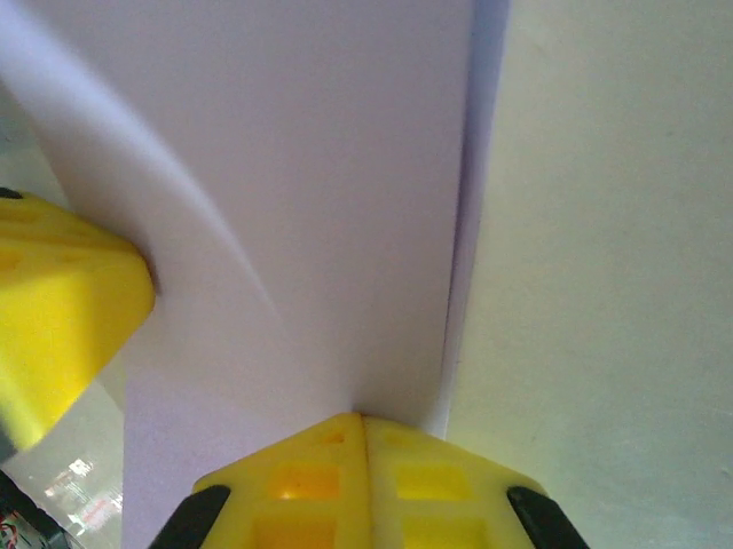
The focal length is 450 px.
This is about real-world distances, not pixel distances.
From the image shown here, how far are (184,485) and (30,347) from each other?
2.68 inches

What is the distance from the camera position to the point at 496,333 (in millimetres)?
62

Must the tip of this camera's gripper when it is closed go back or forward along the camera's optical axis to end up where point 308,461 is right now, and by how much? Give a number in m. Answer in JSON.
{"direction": "back", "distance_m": 0.022}

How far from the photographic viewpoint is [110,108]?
0.272ft

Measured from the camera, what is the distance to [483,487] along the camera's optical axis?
2.51 inches

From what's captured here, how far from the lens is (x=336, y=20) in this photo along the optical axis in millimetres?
57

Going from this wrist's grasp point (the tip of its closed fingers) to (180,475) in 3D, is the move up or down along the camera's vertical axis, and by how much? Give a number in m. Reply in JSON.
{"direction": "down", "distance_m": 0.025}

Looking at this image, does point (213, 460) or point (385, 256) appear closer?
point (385, 256)

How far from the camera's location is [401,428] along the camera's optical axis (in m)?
0.082

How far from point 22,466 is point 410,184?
0.317m

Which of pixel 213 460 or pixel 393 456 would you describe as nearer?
pixel 393 456

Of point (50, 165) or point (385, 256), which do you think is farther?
point (50, 165)

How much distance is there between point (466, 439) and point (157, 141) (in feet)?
0.247

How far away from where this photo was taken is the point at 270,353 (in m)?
0.093

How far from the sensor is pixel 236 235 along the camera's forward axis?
0.272ft

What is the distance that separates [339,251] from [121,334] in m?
0.061

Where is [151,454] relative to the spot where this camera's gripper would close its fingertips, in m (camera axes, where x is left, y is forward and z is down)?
(0.066, 0.041, 0.021)

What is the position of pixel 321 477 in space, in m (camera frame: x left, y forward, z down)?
(0.007, 0.071, 0.032)

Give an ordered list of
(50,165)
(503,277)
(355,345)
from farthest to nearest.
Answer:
(50,165) > (355,345) > (503,277)

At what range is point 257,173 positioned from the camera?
74 millimetres

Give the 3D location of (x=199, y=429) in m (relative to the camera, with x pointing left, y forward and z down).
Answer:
(0.043, 0.118, 0.041)

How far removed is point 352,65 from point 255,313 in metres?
0.051

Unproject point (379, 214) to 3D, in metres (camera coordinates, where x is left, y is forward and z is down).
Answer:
(-0.002, 0.066, -0.009)

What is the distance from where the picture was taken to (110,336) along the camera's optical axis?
9.9 cm

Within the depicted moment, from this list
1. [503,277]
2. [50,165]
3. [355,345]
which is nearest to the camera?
[503,277]

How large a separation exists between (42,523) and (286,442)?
32.6cm

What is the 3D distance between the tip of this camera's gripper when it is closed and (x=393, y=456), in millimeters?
22
